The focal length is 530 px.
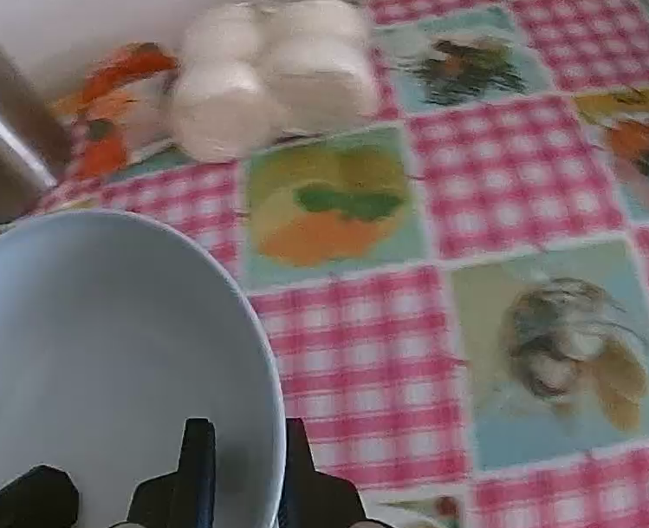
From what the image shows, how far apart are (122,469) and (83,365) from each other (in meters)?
0.032

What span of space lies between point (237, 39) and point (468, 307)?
0.810 ft

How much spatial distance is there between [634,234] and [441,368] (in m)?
0.147

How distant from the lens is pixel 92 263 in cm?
13.1

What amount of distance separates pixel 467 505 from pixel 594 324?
0.385 ft

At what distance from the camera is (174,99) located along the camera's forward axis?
0.346 meters

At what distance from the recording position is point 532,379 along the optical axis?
0.257 meters

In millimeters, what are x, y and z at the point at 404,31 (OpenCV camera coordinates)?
(75, -201, 431)

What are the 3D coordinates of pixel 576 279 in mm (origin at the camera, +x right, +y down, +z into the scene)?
(144, 7, 278)

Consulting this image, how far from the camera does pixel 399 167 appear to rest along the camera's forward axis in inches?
13.56

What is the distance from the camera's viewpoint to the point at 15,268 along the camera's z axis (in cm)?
13.1

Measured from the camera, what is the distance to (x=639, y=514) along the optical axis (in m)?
0.206

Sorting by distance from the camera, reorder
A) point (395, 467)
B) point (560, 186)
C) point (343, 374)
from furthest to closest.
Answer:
point (560, 186), point (343, 374), point (395, 467)

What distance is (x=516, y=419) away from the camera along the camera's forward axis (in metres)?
0.248

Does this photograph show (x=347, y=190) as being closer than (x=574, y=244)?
No

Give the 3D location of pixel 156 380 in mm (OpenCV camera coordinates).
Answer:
(-42, 30, 128)

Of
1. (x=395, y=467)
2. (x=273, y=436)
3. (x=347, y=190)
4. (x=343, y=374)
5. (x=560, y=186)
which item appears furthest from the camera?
(x=347, y=190)

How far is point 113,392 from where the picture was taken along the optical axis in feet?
0.430

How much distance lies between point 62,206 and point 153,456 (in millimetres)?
364

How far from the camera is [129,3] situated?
47.7 centimetres

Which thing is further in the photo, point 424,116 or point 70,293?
point 424,116

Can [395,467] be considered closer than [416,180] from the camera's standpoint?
Yes

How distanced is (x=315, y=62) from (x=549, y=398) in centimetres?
24.1
